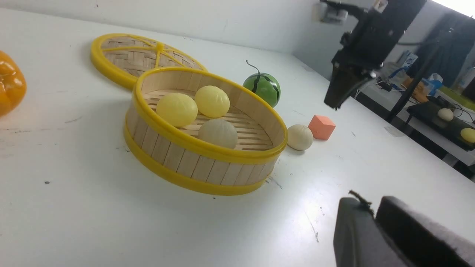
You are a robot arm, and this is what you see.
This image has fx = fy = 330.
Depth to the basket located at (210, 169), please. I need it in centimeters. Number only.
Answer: 39.4
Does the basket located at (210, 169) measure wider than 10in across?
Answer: Nope
